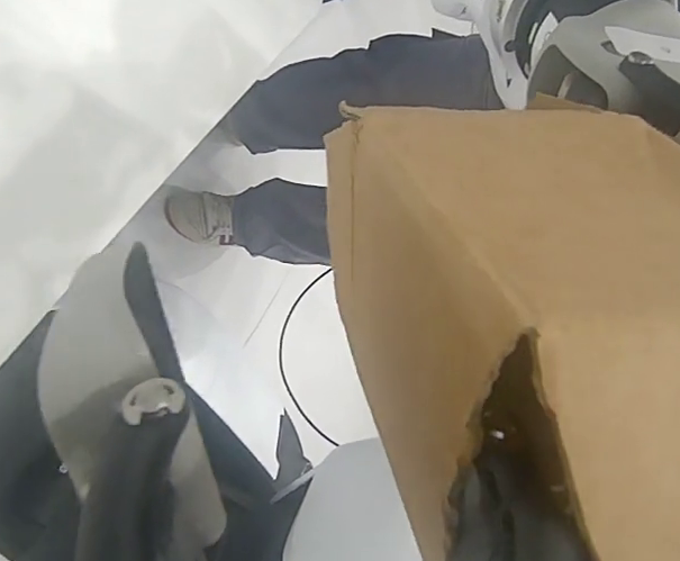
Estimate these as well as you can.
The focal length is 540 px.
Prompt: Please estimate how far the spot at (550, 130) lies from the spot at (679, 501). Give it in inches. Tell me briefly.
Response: It comes to 3.4 inches.

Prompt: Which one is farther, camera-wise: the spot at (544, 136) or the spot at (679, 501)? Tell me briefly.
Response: The spot at (544, 136) is further.

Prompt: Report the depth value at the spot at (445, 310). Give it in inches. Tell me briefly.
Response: Around 3.8 inches.

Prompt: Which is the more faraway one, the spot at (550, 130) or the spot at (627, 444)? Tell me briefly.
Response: Probably the spot at (550, 130).

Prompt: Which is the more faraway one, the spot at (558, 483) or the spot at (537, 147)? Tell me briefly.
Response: The spot at (537, 147) is further away.

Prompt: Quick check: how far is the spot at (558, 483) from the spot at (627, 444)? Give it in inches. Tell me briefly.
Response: Somewhere around 0.5 inches.

